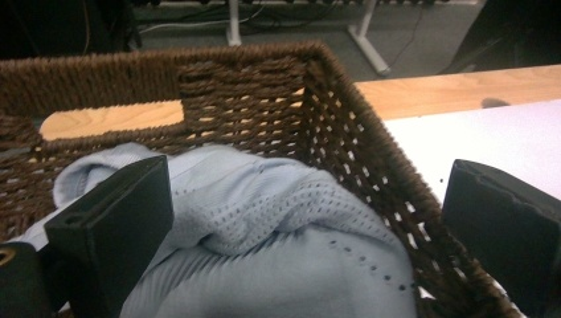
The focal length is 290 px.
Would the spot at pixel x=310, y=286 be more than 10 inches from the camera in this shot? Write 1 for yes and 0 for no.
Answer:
0
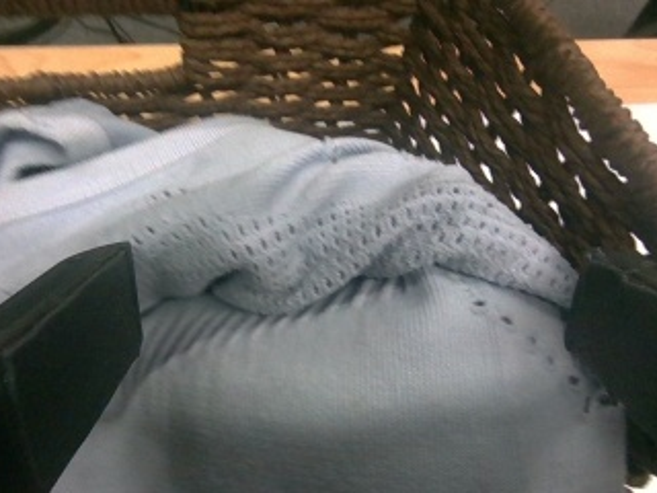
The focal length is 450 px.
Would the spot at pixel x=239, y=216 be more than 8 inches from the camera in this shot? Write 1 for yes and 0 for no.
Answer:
0
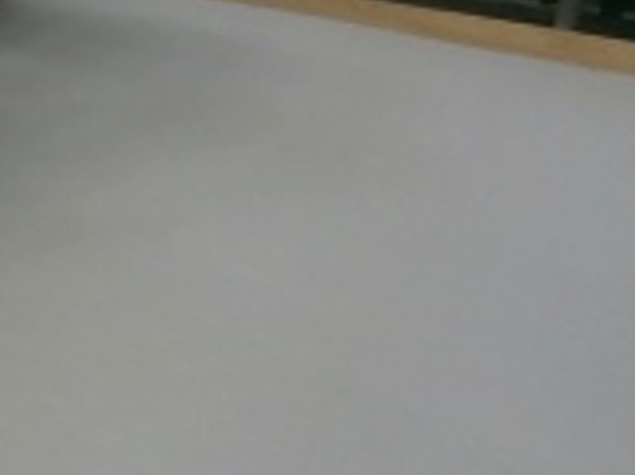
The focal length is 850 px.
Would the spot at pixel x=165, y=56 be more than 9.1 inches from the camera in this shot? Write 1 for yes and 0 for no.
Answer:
1
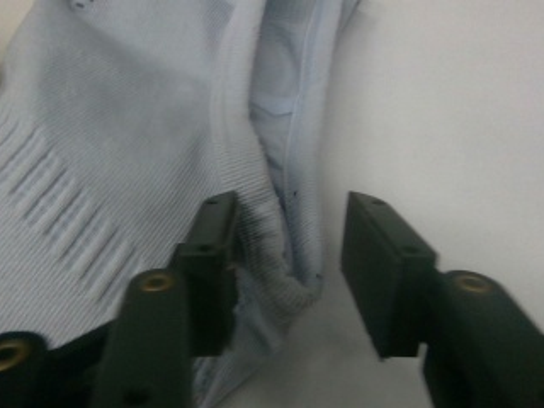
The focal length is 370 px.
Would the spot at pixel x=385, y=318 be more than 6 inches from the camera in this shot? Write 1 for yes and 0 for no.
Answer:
0
